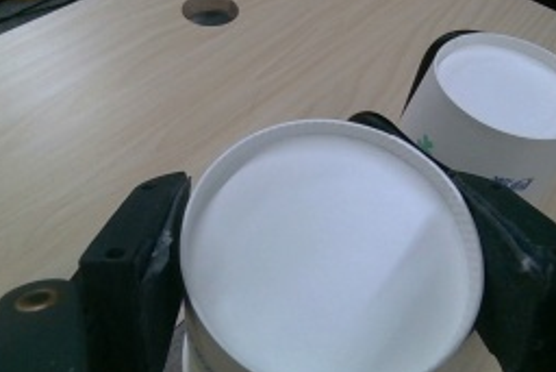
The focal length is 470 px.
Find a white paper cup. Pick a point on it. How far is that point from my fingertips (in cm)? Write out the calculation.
Where the fingertips would meet: at (312, 207), depth ≈ 11.4 cm
White paper cup: at (333, 257), depth ≈ 8.2 cm
Ahead = object depth − fingertip depth = 8.2 − 11.4 = -3.2 cm
Right of the fingertips ≈ 0.1 cm
Down from the fingertips ≈ 0.7 cm
Total distance = √(ahead² + right² + down²) = √((-3.2)² + 0.1² + 0.7²) = 3.3 cm
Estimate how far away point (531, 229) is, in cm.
7.5
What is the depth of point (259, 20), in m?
0.405
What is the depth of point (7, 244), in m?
0.259
